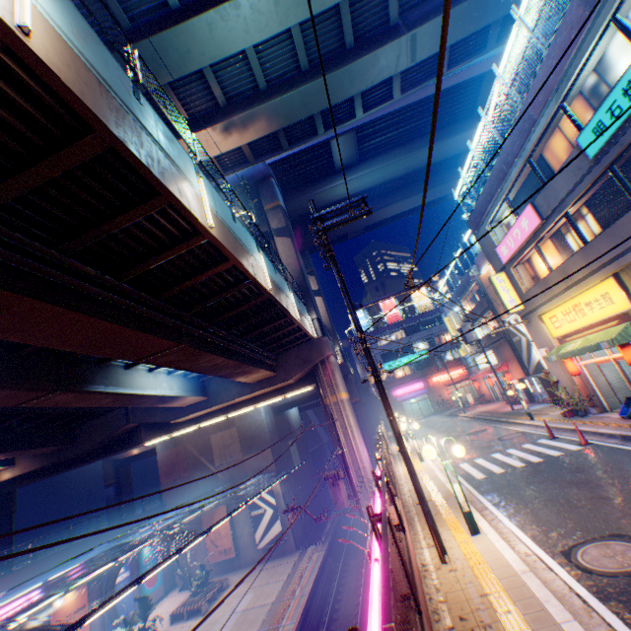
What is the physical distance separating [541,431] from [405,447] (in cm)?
1327

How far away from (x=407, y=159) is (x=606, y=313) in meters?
23.7

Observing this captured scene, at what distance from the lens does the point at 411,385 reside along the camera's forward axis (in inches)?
2030

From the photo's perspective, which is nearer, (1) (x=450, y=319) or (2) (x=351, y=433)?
(2) (x=351, y=433)

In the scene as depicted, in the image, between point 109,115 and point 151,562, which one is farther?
point 151,562

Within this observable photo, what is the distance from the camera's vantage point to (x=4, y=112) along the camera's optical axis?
5.10 metres

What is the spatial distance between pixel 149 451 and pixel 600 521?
43572mm

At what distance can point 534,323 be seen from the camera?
17.7 meters

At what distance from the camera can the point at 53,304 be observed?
730 cm

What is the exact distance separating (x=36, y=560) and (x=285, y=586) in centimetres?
1614

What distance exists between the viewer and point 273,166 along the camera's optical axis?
28.7 m

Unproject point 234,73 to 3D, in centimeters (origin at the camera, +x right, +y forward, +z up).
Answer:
(-500, 1939, 1488)

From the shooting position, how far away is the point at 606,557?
571 cm

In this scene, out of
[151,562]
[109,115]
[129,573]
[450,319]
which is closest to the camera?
[109,115]

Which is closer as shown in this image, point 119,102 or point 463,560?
point 119,102

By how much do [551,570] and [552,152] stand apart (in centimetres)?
1462

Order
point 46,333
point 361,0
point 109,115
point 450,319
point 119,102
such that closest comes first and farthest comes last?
point 109,115 → point 119,102 → point 46,333 → point 361,0 → point 450,319

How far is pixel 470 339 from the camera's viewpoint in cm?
2686

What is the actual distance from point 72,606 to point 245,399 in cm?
1688

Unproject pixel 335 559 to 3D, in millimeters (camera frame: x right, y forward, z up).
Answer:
(1739, 27141, -20992)

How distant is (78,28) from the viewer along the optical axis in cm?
569

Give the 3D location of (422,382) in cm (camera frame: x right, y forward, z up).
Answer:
(1747, 5153, -1087)

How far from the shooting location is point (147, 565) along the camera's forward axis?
27125 millimetres
